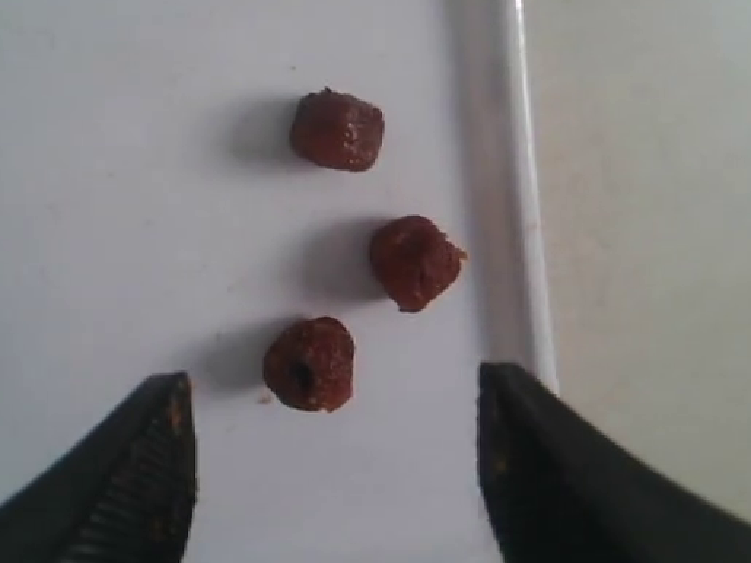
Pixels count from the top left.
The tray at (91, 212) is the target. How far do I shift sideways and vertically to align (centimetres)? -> left 6.6, then up 0.6
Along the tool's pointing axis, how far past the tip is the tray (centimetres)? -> 8.8
